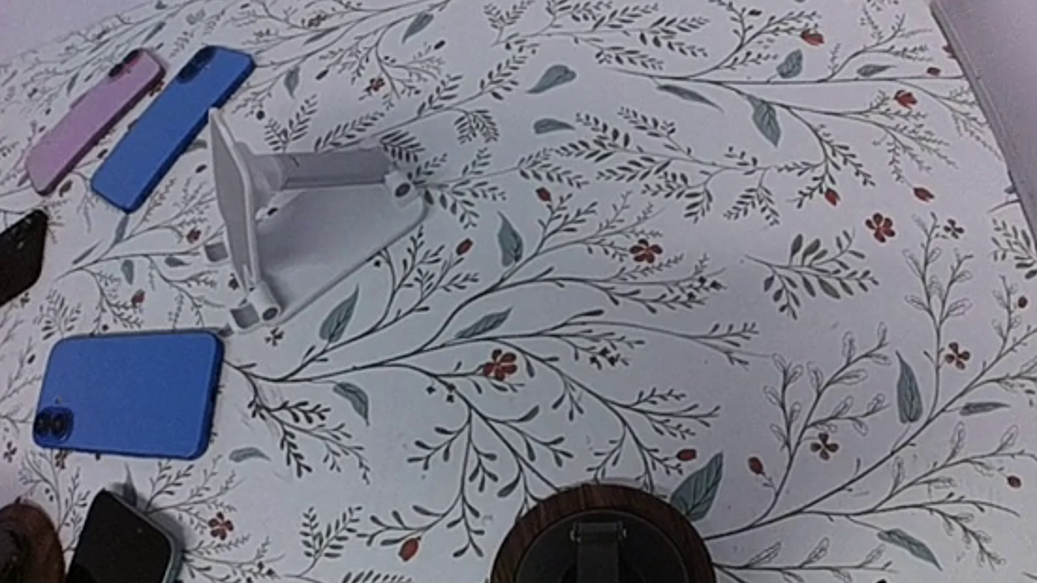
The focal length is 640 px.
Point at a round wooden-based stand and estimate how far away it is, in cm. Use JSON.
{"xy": [603, 559], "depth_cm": 23.0}
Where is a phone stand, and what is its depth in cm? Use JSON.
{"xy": [307, 217], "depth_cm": 33.8}
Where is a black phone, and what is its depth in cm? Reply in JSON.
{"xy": [123, 568], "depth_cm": 24.9}
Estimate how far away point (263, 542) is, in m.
0.264
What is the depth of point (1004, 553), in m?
0.239
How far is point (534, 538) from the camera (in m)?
0.256
